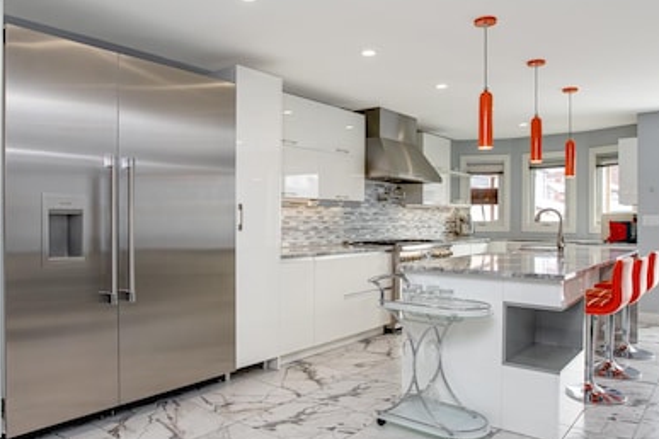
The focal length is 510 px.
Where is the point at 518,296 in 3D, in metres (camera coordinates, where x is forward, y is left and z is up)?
(2.96, -1.06, -0.44)

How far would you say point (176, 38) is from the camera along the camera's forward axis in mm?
3448

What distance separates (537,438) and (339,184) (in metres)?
2.98

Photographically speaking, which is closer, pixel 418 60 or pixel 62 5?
pixel 62 5

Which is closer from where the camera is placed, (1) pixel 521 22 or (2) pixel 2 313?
(2) pixel 2 313

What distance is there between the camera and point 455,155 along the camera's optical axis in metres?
8.15

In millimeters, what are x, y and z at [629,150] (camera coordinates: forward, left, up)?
(6123, -3446, 799)

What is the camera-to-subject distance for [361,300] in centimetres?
500

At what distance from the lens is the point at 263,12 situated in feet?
10.0

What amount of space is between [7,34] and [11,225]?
0.96 metres

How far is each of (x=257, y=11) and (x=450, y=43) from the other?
139 cm

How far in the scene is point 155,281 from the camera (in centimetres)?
315

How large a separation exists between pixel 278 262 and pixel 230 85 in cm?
140

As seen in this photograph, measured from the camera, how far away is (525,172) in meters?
7.60

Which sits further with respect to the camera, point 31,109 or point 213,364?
point 213,364

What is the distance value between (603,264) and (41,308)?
3655 mm

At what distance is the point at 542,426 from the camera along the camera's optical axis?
9.35 ft

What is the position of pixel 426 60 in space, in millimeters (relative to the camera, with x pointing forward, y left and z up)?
(3986, -738, 1225)

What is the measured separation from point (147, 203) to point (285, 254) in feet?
4.64

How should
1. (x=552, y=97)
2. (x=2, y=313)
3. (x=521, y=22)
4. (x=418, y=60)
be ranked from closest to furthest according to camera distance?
(x=2, y=313)
(x=521, y=22)
(x=418, y=60)
(x=552, y=97)

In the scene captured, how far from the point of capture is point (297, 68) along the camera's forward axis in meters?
4.18

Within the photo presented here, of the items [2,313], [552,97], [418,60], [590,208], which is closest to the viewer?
[2,313]

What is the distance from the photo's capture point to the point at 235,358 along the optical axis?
372cm
